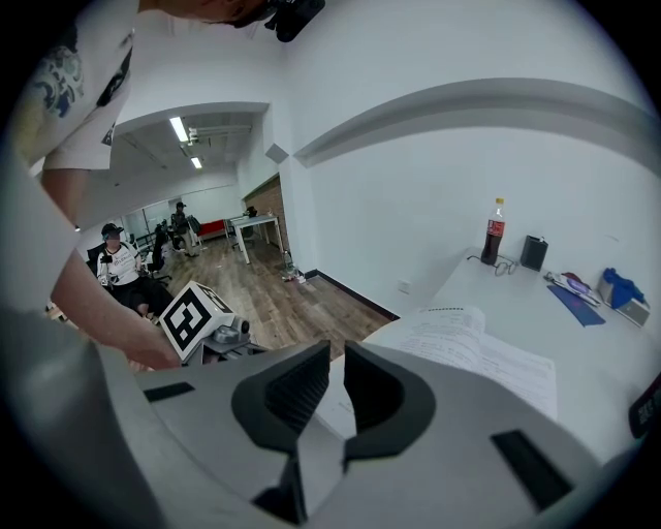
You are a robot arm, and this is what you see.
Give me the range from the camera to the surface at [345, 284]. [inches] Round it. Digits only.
67
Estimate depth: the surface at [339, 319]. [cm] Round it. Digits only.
136
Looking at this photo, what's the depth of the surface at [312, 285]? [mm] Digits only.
1908
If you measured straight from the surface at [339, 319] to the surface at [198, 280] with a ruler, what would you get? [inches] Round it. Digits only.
101
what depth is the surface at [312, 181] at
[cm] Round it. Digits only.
164
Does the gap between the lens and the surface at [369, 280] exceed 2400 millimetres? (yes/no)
no
